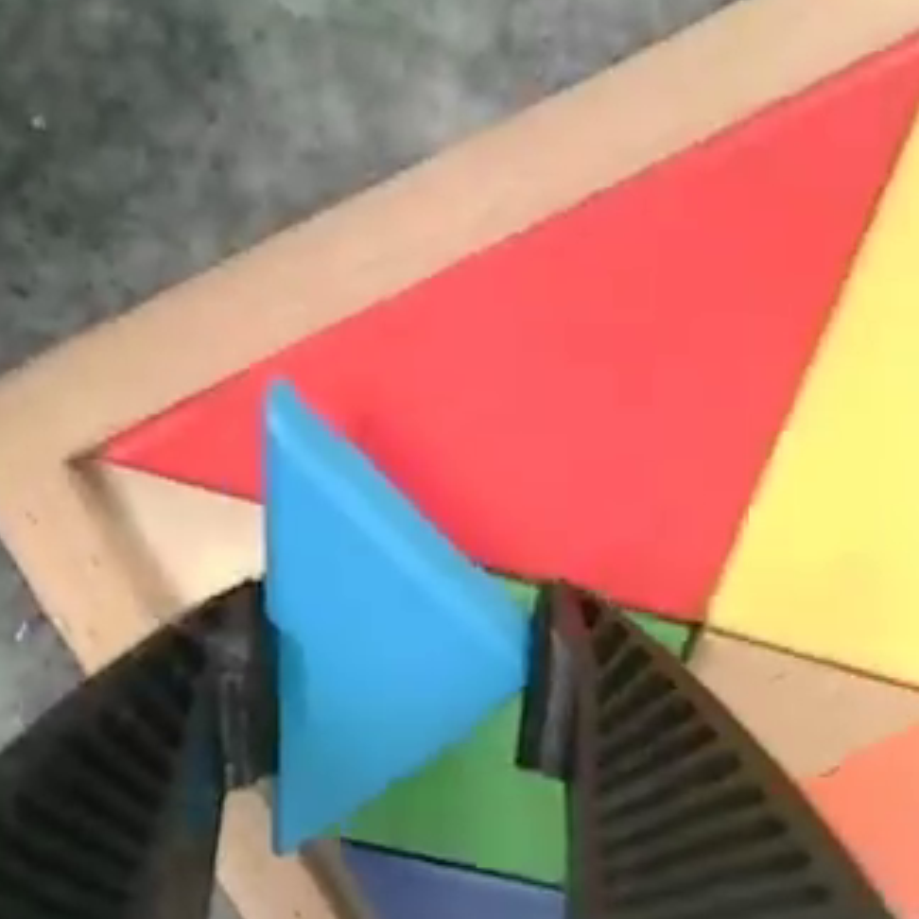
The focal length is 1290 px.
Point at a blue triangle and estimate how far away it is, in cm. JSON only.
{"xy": [401, 639], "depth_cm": 12.0}
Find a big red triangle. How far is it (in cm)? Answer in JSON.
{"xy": [577, 392], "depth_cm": 13.4}
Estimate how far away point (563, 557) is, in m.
0.138
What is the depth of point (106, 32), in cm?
12.5
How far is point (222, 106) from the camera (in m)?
0.129
